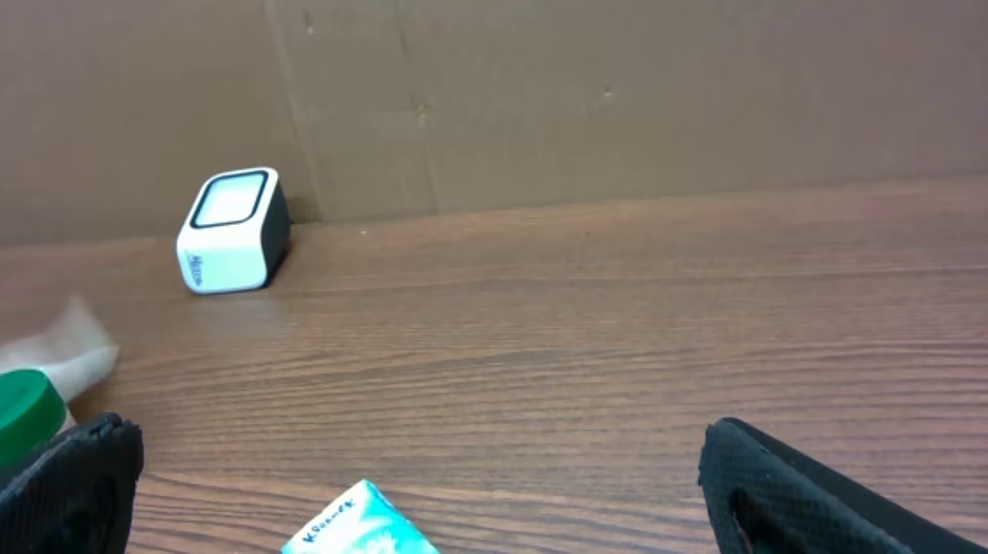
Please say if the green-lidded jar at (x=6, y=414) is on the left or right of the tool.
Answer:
To bring the tool in line with the green-lidded jar at (x=6, y=414), nudge it left.
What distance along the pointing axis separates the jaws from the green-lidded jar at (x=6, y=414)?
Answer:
For the fingertips to be even with the green-lidded jar at (x=6, y=414), the arm must advance 6.4 in.
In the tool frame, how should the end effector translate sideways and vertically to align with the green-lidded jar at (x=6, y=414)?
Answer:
Aligning the claw with the green-lidded jar at (x=6, y=414) in the gripper frame takes 9.1 in to the left and 5.6 in down.
